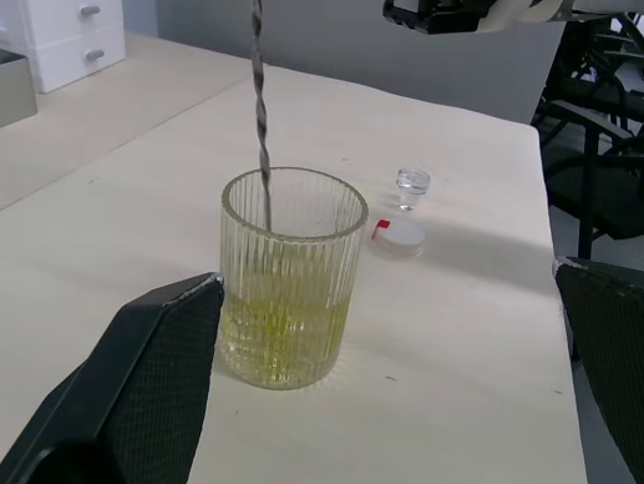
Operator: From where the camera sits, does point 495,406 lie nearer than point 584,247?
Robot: yes
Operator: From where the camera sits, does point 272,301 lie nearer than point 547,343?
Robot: yes
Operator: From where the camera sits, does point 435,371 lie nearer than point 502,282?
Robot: yes
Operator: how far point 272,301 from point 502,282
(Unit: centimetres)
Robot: 20.8
